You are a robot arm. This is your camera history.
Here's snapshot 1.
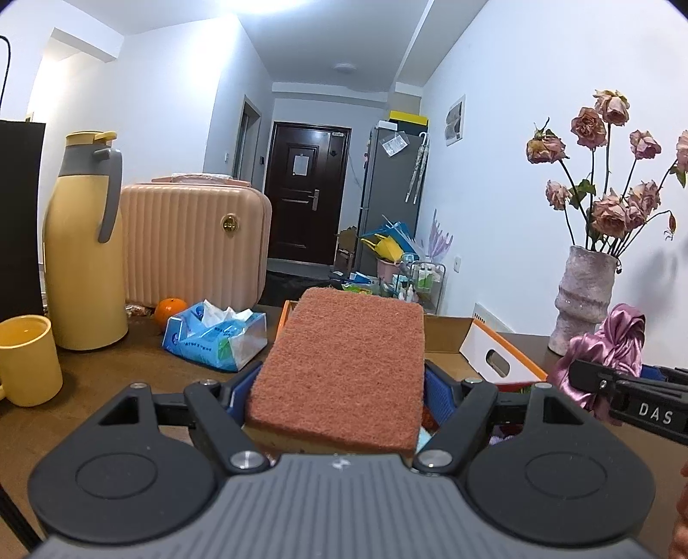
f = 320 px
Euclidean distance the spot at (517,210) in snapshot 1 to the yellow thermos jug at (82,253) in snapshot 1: 148.3 centimetres.
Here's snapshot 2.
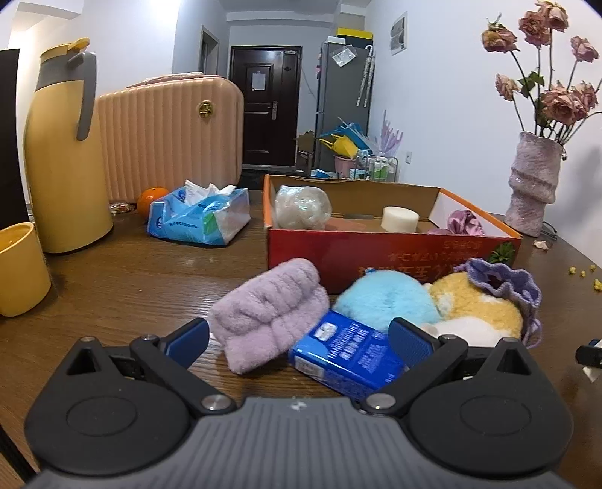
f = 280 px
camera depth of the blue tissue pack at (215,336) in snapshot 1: 40.1 centimetres.
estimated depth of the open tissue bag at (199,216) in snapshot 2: 35.2 centimetres.
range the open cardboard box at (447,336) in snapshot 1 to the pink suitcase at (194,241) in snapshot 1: 46.2 centimetres.
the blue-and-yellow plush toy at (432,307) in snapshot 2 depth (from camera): 21.7 centimetres.
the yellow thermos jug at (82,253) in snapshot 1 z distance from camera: 32.0 centimetres.
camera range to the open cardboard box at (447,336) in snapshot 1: 53.7 centimetres.
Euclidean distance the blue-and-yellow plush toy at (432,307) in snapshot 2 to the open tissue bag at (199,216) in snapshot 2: 29.4 centimetres.
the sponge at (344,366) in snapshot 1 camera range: 12.7 centimetres.
